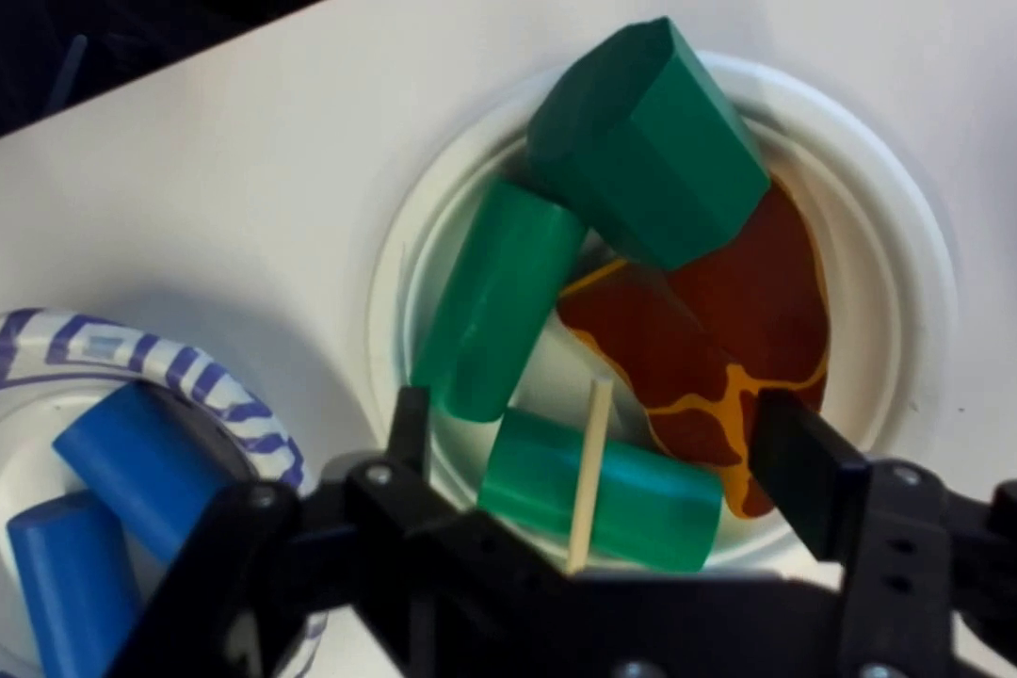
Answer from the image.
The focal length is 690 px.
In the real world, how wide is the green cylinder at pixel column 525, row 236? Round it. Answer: 1 inch.
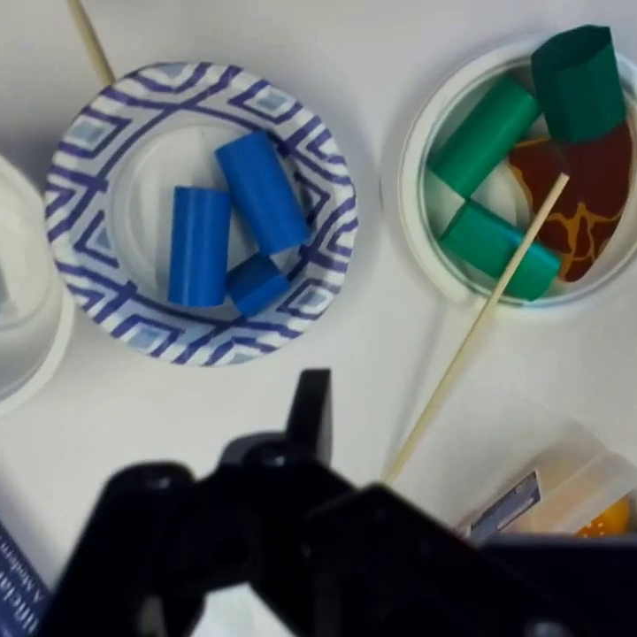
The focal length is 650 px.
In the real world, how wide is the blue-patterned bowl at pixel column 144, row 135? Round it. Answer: 6 inches.
